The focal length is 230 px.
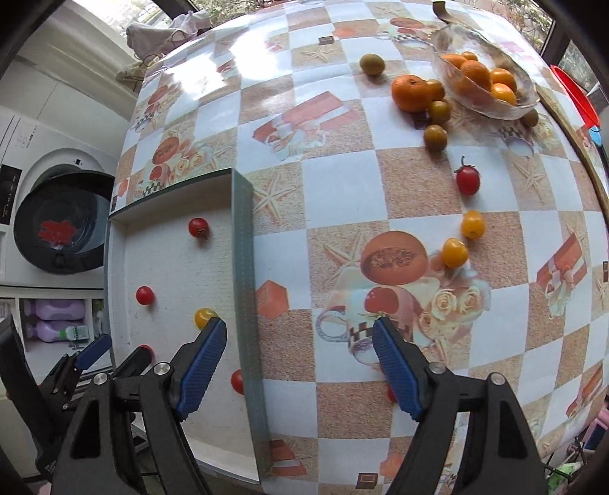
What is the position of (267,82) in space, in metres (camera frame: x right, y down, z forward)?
(-0.037, -0.209, 0.215)

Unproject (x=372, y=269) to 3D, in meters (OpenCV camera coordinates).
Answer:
(0.056, 0.007, 0.171)

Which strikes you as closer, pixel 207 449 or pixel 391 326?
pixel 391 326

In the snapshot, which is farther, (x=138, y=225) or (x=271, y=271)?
(x=138, y=225)

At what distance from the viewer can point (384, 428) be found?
0.505 feet

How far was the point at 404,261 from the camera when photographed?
6.49 inches

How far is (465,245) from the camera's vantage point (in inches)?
5.95

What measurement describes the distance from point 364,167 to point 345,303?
112 mm

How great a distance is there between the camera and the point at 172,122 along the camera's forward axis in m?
0.256

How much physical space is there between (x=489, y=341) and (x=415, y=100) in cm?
21.3

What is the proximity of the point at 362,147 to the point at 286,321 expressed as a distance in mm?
161

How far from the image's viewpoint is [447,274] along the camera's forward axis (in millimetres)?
154

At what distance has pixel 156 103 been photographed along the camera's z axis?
283 millimetres

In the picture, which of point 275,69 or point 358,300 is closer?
point 358,300

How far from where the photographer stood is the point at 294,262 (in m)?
0.189

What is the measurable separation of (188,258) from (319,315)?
13.8 centimetres

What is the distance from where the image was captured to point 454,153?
156 mm

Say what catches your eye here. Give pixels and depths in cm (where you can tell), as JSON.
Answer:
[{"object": "red tomato", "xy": [467, 180], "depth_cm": 13.8}, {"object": "glass bowl", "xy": [491, 110]}, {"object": "mandarin", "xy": [411, 92], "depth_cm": 14.4}, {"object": "tabletop", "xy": [343, 190], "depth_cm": 18.3}]
